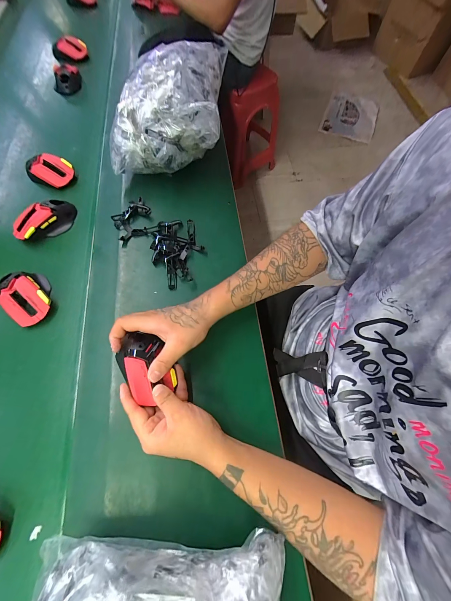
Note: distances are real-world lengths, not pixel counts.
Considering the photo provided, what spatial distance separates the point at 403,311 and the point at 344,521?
24.8 centimetres

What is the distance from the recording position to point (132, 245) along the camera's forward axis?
0.488m

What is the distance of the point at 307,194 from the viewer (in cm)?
154.3

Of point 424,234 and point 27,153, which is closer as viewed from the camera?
point 424,234

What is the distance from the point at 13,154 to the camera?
0.561 m

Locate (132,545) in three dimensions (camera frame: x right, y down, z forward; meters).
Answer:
(-0.103, 0.273, 0.278)

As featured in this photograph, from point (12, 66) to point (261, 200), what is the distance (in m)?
1.120

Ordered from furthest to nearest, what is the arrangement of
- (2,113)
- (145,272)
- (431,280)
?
(2,113) → (145,272) → (431,280)

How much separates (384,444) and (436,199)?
260 millimetres

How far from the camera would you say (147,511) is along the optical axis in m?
0.333

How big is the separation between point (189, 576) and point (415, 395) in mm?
289

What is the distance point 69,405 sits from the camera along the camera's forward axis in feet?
1.236

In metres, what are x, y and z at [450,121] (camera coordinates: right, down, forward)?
(0.200, -0.160, 0.223)

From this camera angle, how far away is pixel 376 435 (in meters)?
0.306

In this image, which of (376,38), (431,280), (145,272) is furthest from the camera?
(376,38)

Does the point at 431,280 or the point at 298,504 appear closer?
the point at 431,280

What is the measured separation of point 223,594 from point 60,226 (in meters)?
0.591

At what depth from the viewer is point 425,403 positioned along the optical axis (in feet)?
0.758

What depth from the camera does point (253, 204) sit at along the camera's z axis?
1.441 meters

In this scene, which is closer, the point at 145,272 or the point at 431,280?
the point at 431,280

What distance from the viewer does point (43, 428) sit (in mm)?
363

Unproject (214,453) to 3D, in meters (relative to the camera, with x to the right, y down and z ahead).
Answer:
(-0.014, 0.187, 0.306)

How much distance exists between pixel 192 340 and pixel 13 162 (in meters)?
0.590
